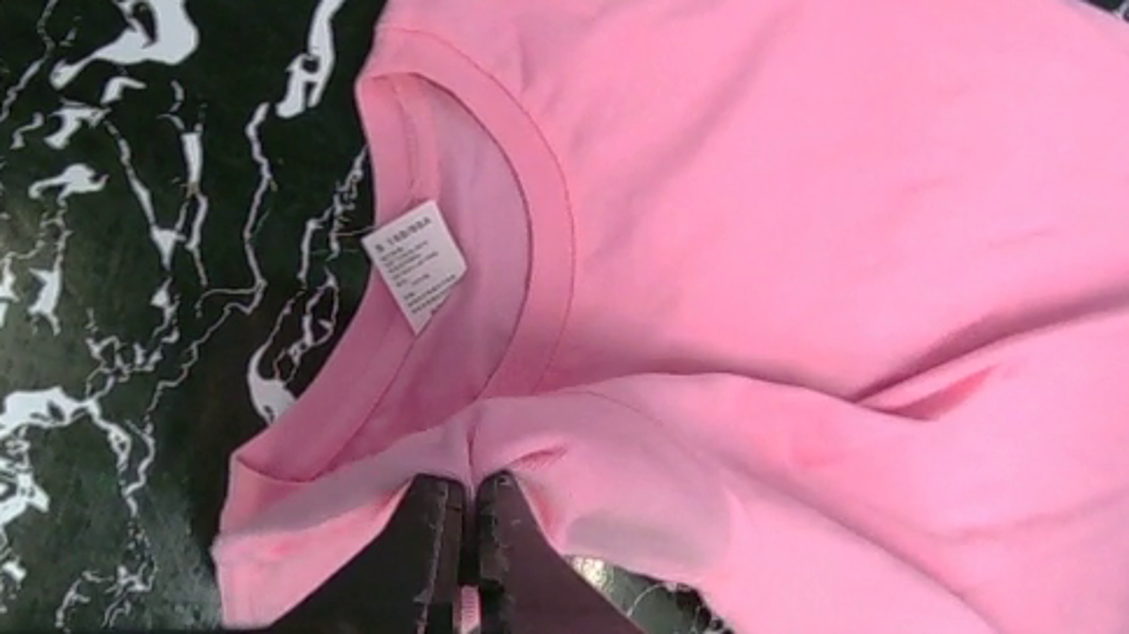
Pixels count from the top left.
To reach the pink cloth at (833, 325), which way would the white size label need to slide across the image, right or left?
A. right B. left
A. right
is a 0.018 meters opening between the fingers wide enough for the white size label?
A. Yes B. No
B. No
